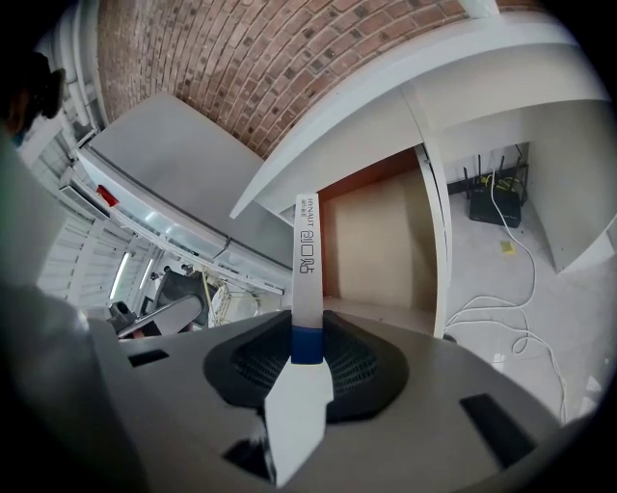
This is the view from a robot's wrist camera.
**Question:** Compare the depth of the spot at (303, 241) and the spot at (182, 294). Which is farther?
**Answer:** spot at (182, 294)

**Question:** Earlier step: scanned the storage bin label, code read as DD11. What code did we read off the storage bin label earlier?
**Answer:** The storage bin label code was DD11.

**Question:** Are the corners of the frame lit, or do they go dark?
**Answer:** They go dark, with heavy black vignetting around the round fisheye view.

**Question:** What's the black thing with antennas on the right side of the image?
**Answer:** Looks like a Wi-Fi router

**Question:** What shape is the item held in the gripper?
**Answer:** Long, thin, flat rectangle

